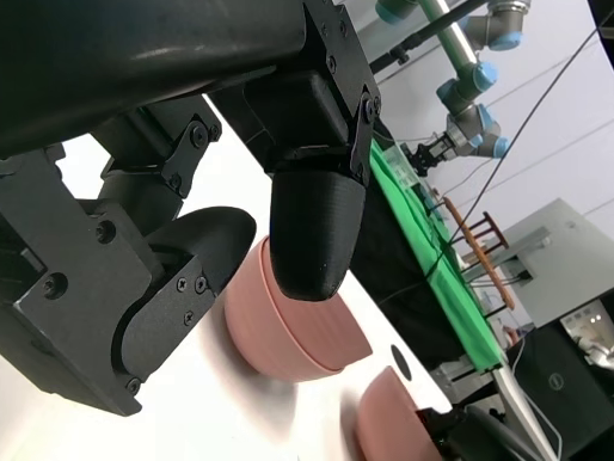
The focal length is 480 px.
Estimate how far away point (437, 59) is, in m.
2.037
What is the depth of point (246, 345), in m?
0.324
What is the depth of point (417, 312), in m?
1.120
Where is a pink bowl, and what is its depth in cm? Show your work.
Location: (392, 431)
Endpoints: (358, 441), (415, 413)
Size in the image = sqrt((415 - 358)^2 + (441 - 413)^2) = 64 px
True size ≈ 5.5 cm
Distance from the camera = focal length * true size / size in the image = 480 * 5.5 / 64 = 41.2 cm
